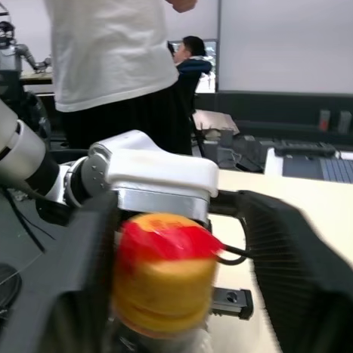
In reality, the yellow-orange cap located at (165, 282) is 28 millimetres wide.
